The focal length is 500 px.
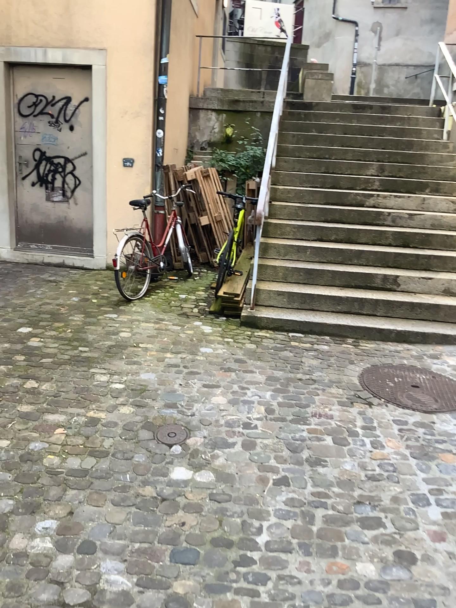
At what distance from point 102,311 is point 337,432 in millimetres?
2523

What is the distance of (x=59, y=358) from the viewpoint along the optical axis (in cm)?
354

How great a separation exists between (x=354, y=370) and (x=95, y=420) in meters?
1.87

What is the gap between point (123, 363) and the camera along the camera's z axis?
139 inches

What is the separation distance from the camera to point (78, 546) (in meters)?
1.95

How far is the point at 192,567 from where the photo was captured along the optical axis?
1881 mm

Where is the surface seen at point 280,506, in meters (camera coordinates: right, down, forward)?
(0.23, 0.91, 2.21)

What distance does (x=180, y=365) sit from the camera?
139 inches

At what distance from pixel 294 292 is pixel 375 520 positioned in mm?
2714

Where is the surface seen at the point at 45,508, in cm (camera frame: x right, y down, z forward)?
(-77, 89, 213)

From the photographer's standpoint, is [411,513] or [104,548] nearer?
[104,548]

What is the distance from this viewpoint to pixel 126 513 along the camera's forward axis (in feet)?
7.00

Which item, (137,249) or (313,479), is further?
(137,249)

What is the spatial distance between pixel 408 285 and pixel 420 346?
0.77 meters

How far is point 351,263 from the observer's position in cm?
496

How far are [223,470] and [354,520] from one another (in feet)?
2.11

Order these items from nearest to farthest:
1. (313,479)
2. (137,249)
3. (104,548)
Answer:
(104,548) < (313,479) < (137,249)

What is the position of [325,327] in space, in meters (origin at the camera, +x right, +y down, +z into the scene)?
(0.85, 0.26, 4.39)

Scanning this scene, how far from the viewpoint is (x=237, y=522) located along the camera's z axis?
2.11 meters

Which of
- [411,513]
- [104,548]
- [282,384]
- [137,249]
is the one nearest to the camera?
[104,548]

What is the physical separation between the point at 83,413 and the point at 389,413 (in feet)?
5.96

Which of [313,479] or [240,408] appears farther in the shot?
[240,408]

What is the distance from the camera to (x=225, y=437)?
271 centimetres
